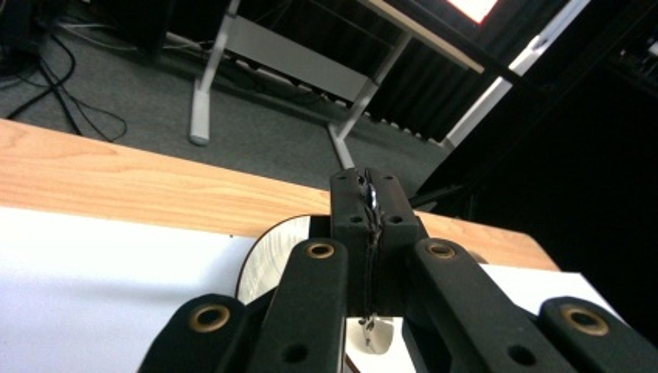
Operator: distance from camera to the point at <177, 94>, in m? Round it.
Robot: The distance between the lens and the point at <177, 94> is 1.48 m.
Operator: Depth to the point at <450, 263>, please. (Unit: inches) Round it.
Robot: The point at <450, 263> has a depth from the camera of 3 in.
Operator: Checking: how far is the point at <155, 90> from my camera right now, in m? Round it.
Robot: The range from the camera to the point at <155, 90> is 1.42 m.
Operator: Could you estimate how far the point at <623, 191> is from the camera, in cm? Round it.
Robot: The point at <623, 191> has a depth from the camera of 107 cm.
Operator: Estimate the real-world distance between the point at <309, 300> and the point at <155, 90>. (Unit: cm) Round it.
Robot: Between the point at <309, 300> and the point at <155, 90>, the distance is 160 cm.
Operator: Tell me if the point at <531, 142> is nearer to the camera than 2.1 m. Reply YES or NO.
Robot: YES.
